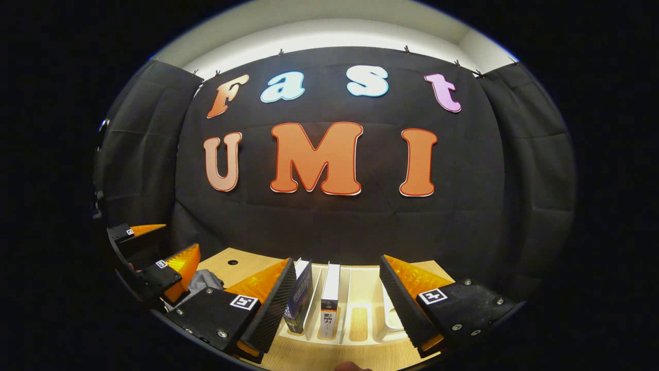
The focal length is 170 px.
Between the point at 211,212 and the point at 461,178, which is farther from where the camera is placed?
the point at 211,212

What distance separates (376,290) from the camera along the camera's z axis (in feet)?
1.18

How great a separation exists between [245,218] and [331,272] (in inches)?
21.25

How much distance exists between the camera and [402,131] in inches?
20.20

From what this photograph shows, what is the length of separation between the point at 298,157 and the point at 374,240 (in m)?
0.46

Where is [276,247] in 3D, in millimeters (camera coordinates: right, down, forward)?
(-250, 299, 691)

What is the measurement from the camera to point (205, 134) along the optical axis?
2.088 ft

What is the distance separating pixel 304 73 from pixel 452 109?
0.66 metres

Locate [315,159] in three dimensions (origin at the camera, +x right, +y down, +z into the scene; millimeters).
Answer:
(-52, -119, 572)

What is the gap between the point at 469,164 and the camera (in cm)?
49.9

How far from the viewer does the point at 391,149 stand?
1.736ft

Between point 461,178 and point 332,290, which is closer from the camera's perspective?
point 332,290

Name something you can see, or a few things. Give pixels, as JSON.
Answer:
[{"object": "blue book", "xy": [301, 293]}]

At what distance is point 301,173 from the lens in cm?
59.1

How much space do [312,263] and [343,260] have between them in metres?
0.14

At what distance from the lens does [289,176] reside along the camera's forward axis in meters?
0.60

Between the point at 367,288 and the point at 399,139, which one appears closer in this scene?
the point at 367,288

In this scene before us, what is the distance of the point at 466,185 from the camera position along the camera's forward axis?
0.51m
